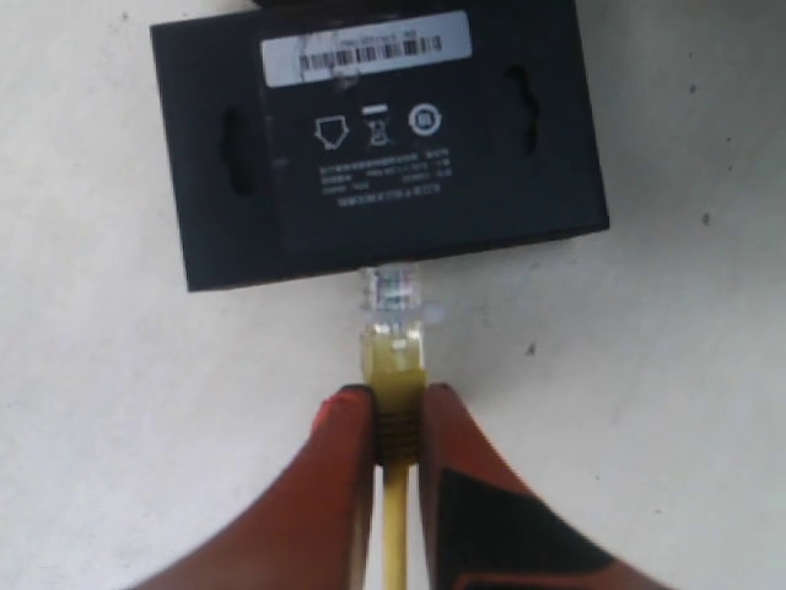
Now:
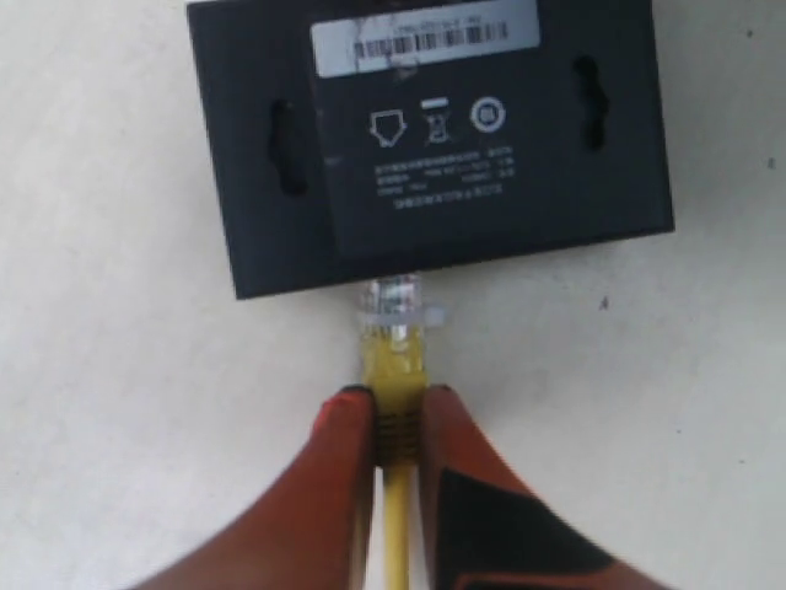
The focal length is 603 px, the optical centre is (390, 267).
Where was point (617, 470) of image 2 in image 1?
hidden
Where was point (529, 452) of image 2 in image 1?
hidden
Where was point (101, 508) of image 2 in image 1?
[41, 519]
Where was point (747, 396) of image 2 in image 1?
[666, 448]
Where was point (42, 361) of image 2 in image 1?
out of view
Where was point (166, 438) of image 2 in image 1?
[103, 457]
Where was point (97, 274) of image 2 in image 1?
[45, 299]
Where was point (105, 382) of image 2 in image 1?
[48, 402]
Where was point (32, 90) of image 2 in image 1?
out of view
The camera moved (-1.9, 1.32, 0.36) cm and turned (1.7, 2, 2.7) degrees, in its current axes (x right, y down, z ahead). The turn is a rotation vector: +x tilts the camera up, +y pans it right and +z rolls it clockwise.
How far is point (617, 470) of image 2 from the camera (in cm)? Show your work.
Same point in image 1: hidden, so can't triangulate
Estimated depth ≈ 13.1 cm
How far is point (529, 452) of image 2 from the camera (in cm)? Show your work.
Same point in image 1: hidden, so can't triangulate
Estimated depth ≈ 13.1 cm
